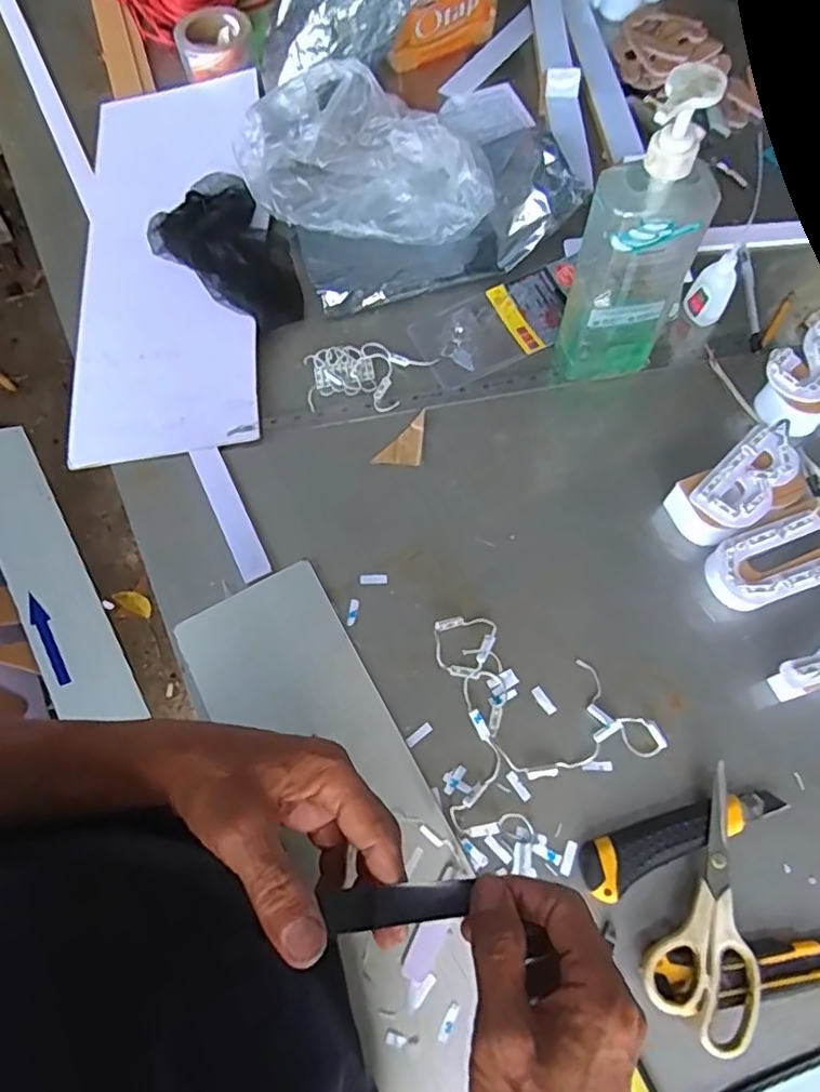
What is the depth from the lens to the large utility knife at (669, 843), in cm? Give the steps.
Edge pixels: (589, 891), (769, 792)
Real span across the line of sight ≈ 16.2 cm
Span in pixels = sqrt((769 - 589)^2 + (891 - 792)^2) = 205 px
Focal length ≈ 640 px
Distance from the camera = focal length * real span / span in pixels = 640 * 16.2 / 205 = 50.6 cm
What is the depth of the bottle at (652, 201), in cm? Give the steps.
Edge pixels: (709, 63), (578, 381)
Real span across the line of sight ≈ 30.1 cm
Span in pixels = sqrt((709 - 578)^2 + (381 - 63)^2) = 344 px
Distance from the camera = focal length * real span / span in pixels = 640 * 30.1 / 344 = 56.0 cm
